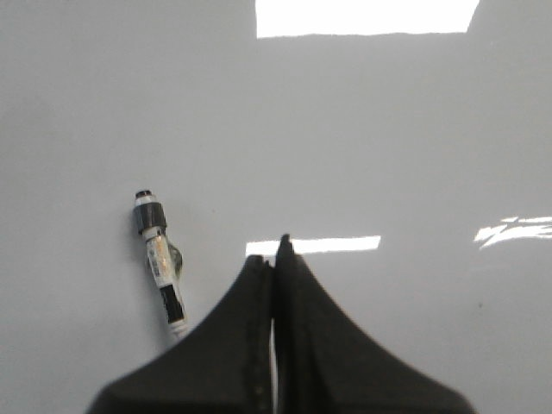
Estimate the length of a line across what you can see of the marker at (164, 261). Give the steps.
True size ≈ 11.4 cm
Edges: (141, 191), (185, 321)
Size in the image = sqrt((185 - 141)^2 + (321 - 191)^2) = 137 px
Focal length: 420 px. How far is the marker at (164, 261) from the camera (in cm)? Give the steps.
Depth = focal length * true size / size in the image = 420 * 11.4 / 137 = 34.9 cm
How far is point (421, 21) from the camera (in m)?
0.45
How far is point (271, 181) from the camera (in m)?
0.40
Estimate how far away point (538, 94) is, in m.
0.45
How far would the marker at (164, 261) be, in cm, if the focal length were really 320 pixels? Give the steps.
Depth = focal length * true size / size in the image = 320 * 11.4 / 137 = 26.6 cm
